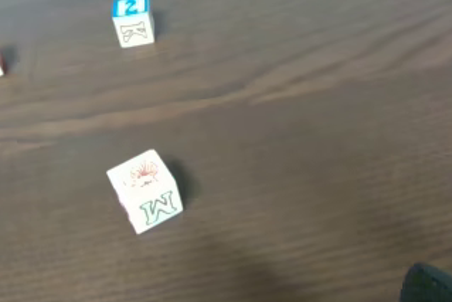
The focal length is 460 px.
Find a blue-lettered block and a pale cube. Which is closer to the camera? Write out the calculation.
Blue-lettered block: pixel (133, 17), depth ≈ 37.1 cm
Pale cube: pixel (145, 186), depth ≈ 25.2 cm
Depths: 25.2 < 37.1
Answer: pale cube
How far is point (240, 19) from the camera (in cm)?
39.0
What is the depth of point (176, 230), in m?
0.26
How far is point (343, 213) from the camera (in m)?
0.25
